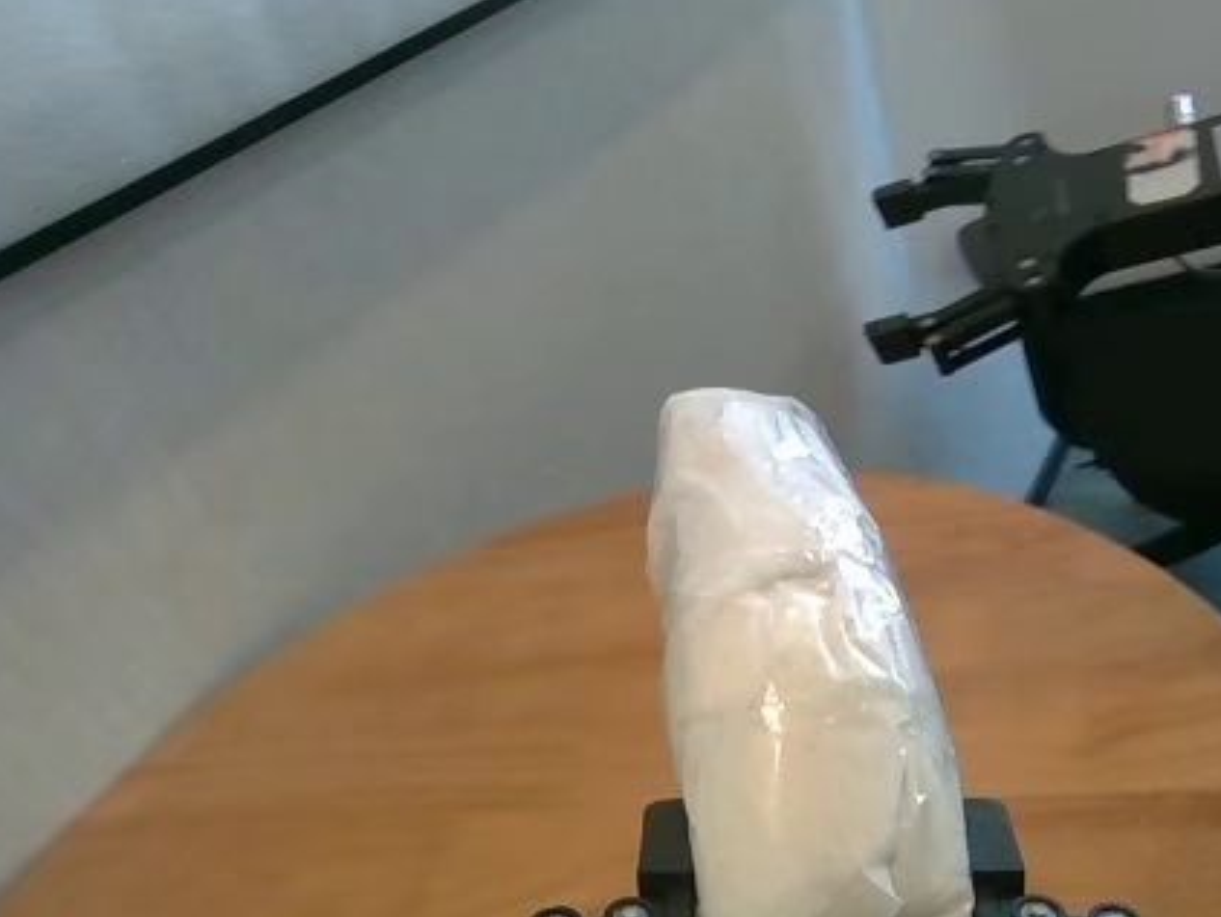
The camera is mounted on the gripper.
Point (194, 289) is 0.19 m above the work surface.
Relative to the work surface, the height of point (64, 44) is 0.32 m.
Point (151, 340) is 0.18 m above the work surface.
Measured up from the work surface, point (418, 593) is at 0.00 m.
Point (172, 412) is 0.14 m above the work surface.
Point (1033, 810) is 0.00 m above the work surface.
